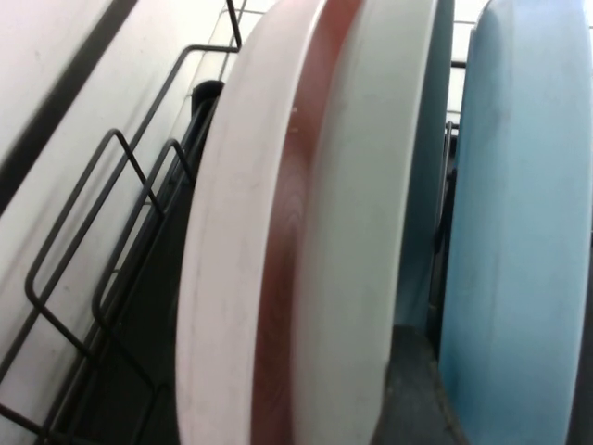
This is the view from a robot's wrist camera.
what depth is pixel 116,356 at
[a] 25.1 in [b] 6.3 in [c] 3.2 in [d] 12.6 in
[d]

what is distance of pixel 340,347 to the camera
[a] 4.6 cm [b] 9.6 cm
[b]

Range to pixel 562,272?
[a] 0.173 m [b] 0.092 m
[b]

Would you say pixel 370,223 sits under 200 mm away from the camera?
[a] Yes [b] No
[a]

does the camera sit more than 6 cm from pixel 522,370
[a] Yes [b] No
[a]

